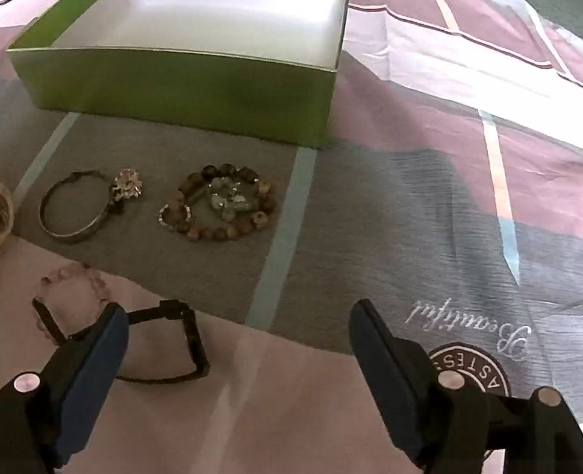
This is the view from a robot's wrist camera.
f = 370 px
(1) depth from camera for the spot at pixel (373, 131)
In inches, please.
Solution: 11.0 inches
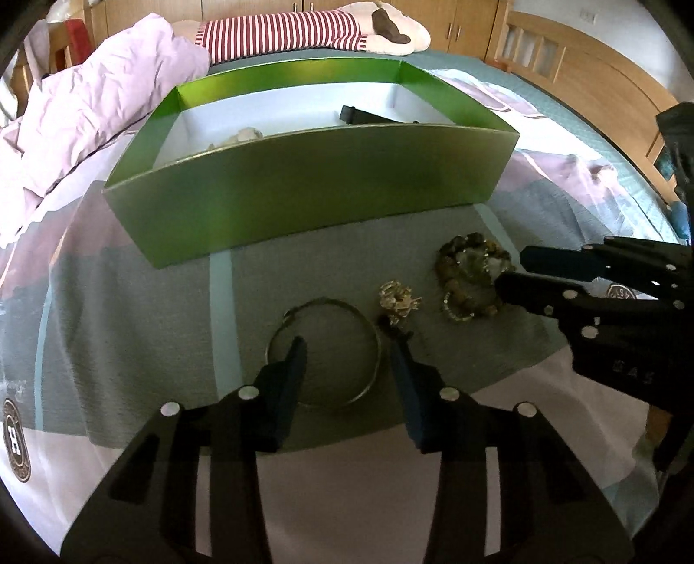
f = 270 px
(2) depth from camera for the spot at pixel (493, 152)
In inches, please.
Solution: 6.1 inches
